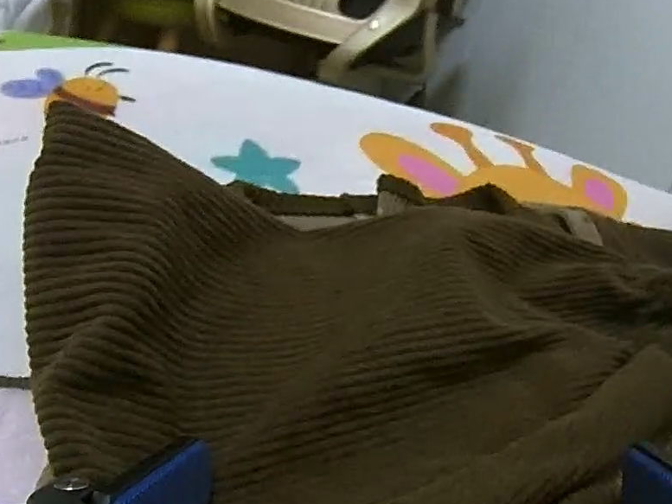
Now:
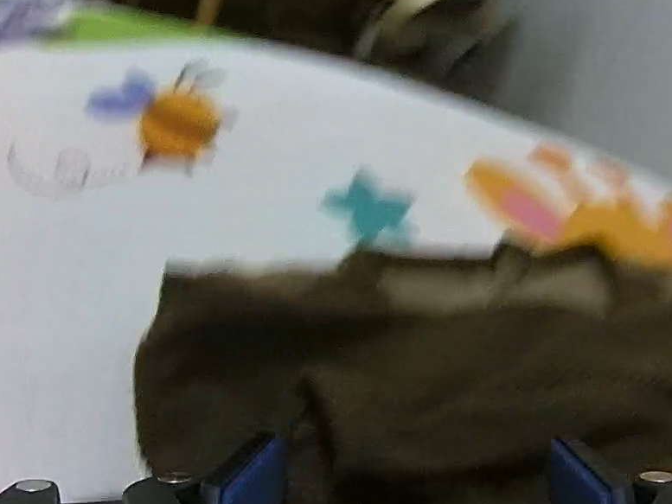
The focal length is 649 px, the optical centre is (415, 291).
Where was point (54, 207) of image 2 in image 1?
out of view
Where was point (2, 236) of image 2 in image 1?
out of view
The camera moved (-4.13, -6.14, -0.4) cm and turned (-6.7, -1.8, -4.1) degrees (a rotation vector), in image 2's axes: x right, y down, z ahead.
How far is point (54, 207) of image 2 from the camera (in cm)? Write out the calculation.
In image 1: out of view, so can't triangulate
Depth ≈ 22.6 cm
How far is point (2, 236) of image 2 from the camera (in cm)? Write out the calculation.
In image 1: out of view, so can't triangulate
Depth ≈ 20.7 cm
